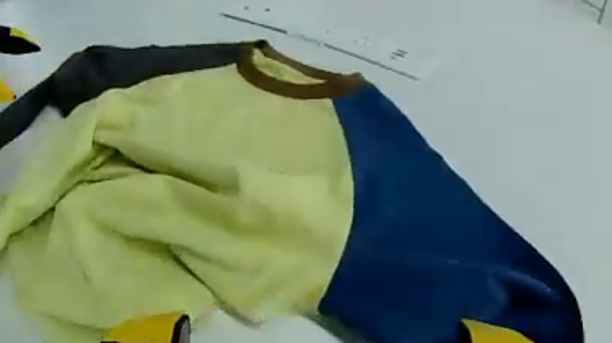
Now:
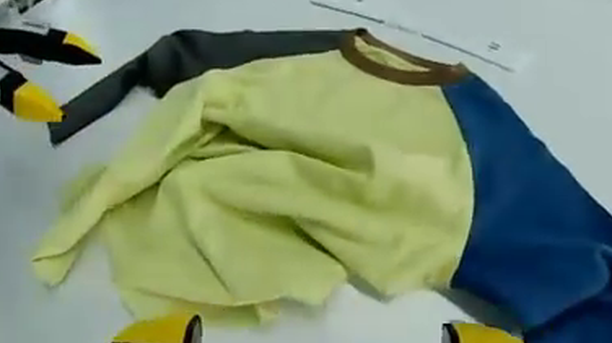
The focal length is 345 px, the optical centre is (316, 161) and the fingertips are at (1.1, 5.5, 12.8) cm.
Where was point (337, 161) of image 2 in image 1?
[209, 185]
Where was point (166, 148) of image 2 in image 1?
[60, 173]
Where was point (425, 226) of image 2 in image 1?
[294, 251]
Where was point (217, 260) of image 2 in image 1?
[99, 286]
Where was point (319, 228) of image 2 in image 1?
[190, 254]
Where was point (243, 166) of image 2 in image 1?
[125, 191]
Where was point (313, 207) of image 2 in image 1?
[184, 232]
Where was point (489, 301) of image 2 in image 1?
[359, 329]
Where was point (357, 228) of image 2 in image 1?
[223, 254]
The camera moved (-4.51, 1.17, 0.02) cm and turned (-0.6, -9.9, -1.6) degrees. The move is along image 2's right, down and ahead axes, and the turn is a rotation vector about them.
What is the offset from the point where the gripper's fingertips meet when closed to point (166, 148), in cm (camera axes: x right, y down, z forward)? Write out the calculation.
Same point in image 1: (60, 173)
Lens distortion: too large to triangulate
Estimated depth ≈ 23.8 cm
Right of the camera ≈ -11.1 cm
Down from the camera ≈ -0.9 cm
From the fingertips = (right, down, depth) − fingertips = (-11.1, -0.9, 23.8) − (1.1, 5.5, 12.8) = (-12.2, -6.4, 11.0) cm
Between the fingers? no
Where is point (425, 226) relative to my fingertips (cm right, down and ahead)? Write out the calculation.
Same point in image 1: (294, 251)
Lens distortion: too large to triangulate
Estimated depth ≈ 20.0 cm
Right of the camera ≈ 6.6 cm
Down from the camera ≈ 4.0 cm
From the fingertips = (right, down, depth) − fingertips = (6.6, 4.0, 20.0) − (1.1, 5.5, 12.8) = (5.5, -1.5, 7.2) cm
Between the fingers? no
